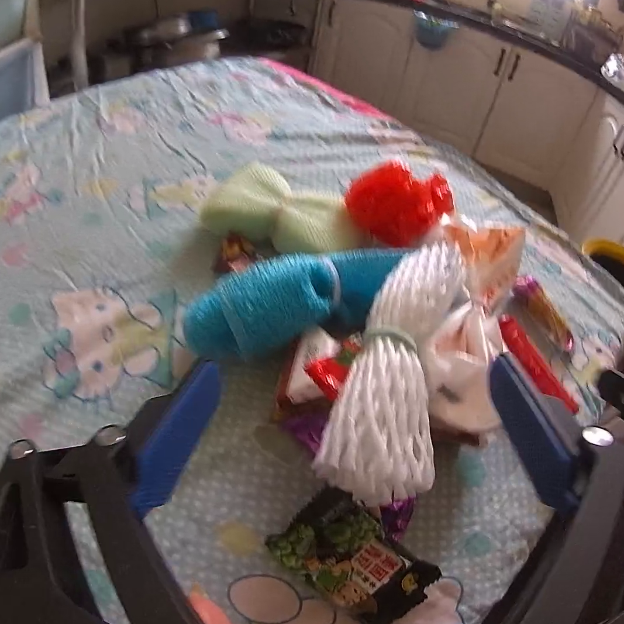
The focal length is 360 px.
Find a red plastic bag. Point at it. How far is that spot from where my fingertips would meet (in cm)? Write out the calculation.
Where the fingertips would meet: at (348, 362), depth ≈ 13.1 cm
Red plastic bag: at (393, 206), depth ≈ 25.8 cm
Ahead = object depth − fingertip depth = 25.8 − 13.1 = 12.7 cm
Right of the fingertips ≈ 3.2 cm
Down from the fingertips ≈ -8.0 cm
Straight-line distance = √(ahead² + right² + down²) = √(12.7² + 3.2² + (-8.0)²) = 15.3 cm
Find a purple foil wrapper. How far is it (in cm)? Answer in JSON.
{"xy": [306, 427], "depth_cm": 17.1}
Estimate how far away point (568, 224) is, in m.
1.222
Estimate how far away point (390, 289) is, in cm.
17.4
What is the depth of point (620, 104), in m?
0.918
